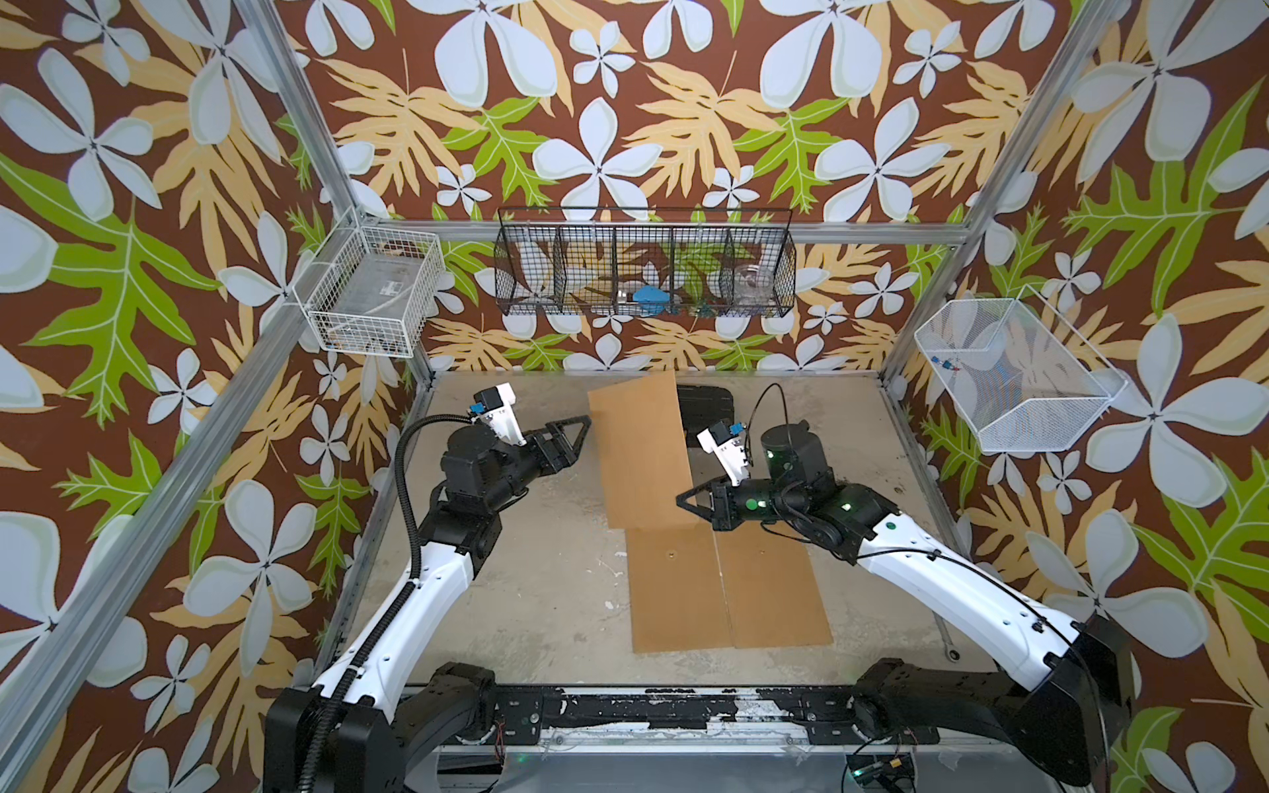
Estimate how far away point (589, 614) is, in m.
0.86
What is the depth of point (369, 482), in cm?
103.0
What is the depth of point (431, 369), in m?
1.26
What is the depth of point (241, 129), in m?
0.68
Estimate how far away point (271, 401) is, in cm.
73.7
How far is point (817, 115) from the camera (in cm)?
80.1
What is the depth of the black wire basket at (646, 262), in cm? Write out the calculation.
Edges: (646, 209), (646, 315)
Real size: about 21.1 cm
Size in pixels = 315 - 209 = 106 px
Focal length: about 480 px
Distance from the camera = focal length * real size / size in pixels = 480 * 21.1 / 106 = 95.5 cm
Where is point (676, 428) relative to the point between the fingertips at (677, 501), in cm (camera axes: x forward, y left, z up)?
-0.8, 0.3, 11.1
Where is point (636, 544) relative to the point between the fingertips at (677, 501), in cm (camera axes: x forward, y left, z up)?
21.4, 6.2, -11.8
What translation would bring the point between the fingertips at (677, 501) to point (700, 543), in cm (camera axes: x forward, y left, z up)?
21.7, -6.4, -11.7
